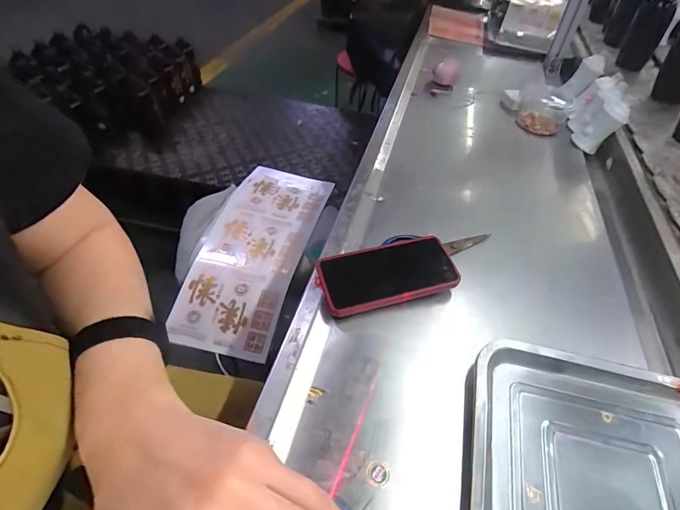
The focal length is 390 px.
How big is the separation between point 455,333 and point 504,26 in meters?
1.305

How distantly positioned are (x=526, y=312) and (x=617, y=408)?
61.7cm

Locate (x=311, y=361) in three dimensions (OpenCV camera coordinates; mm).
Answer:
(-29, 112, 420)

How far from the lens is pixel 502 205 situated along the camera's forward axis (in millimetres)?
1050

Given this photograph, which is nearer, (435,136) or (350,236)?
(350,236)

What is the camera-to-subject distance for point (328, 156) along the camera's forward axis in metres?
1.367

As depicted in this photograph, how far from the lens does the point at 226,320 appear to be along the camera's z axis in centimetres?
78.0

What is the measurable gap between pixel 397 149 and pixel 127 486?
3.238ft

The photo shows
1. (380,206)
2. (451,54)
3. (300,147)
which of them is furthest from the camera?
(300,147)

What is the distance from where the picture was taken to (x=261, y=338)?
766 mm

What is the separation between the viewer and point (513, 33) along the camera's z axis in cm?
135.6

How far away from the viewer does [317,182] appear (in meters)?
1.039

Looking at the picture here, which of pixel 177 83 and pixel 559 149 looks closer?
pixel 559 149

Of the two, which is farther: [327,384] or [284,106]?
[284,106]

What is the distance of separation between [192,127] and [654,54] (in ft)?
4.881

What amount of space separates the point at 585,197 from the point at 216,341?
2.380 feet

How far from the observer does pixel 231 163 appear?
1.306 metres

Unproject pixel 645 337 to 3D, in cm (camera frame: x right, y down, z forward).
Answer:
(63.6, 17.1, 77.3)

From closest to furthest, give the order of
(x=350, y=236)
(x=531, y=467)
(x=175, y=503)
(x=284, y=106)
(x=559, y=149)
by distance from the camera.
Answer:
1. (x=175, y=503)
2. (x=531, y=467)
3. (x=350, y=236)
4. (x=559, y=149)
5. (x=284, y=106)

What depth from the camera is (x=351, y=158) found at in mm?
1385

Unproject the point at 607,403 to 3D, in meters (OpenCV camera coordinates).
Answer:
(0.281, 0.156, 0.394)

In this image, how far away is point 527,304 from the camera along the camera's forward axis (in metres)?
0.978

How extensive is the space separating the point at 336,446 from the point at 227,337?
17.94 inches
